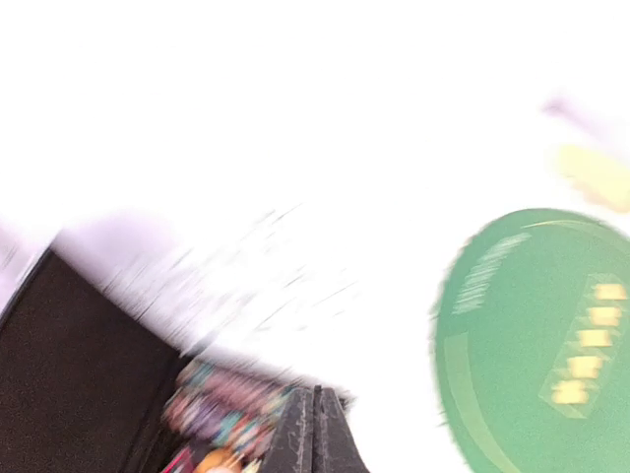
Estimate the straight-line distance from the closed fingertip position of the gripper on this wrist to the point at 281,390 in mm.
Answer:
256

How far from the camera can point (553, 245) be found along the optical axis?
419mm

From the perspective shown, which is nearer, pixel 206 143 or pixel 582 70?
pixel 206 143

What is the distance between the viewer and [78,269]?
0.272 meters

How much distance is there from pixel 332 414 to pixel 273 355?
33.5 centimetres

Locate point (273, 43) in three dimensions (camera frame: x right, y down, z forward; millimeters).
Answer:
(-51, -245, 390)

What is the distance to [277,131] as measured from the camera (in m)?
0.485

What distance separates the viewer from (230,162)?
48.9cm

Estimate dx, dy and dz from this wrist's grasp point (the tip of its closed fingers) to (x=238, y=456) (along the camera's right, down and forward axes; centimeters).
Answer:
(-7.6, 17.9, 19.3)

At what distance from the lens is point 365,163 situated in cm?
59.5

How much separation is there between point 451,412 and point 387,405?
0.239 feet

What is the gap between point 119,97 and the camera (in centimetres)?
35.3

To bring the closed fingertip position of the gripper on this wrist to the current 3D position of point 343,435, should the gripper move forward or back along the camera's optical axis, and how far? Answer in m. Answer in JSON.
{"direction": "back", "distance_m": 0.027}

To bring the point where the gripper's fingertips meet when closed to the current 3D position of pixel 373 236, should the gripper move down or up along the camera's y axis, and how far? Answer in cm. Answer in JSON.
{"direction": "up", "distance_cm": 4.6}

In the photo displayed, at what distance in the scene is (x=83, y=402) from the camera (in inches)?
10.03

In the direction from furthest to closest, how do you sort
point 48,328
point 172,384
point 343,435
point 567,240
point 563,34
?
point 563,34 > point 567,240 > point 172,384 > point 48,328 > point 343,435

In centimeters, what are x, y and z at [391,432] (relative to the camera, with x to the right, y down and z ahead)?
(8.5, 21.5, 31.0)

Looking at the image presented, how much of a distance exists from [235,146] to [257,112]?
60 millimetres

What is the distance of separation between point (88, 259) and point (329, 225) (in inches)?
16.39

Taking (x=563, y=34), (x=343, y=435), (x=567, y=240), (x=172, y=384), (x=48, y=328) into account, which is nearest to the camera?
(x=343, y=435)

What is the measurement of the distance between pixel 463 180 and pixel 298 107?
0.302 metres

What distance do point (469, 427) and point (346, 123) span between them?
462mm

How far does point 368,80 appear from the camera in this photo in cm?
48.0

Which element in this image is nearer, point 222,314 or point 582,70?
point 222,314

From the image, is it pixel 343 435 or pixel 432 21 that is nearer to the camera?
pixel 343 435

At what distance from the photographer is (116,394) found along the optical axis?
0.952 feet

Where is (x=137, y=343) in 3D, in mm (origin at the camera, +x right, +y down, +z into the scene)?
(-193, 123, 322)
